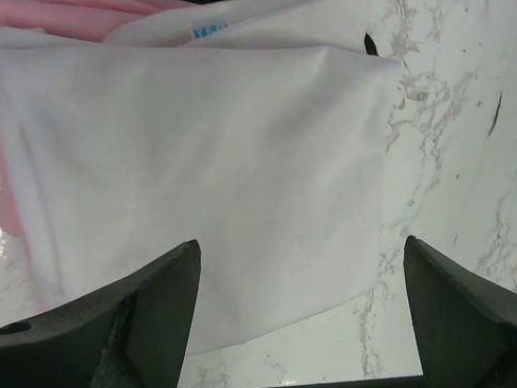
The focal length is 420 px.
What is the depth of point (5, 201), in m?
0.25
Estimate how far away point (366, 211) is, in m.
0.29
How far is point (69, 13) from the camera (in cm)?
21.2
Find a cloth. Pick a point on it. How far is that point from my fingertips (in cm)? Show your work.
Where the fingertips would meet: pixel (300, 246), depth ~ 14.9 cm
Cloth: pixel (222, 144), depth ~ 22.5 cm
Ahead = object depth - fingertip depth = 22.5 - 14.9 = 7.6 cm
Right of the fingertips ~ -4.3 cm
Down from the fingertips ~ -4.6 cm
Total distance = sqrt(ahead**2 + right**2 + down**2) = sqrt(7.6**2 + (-4.3)**2 + (-4.6)**2) = 9.9 cm
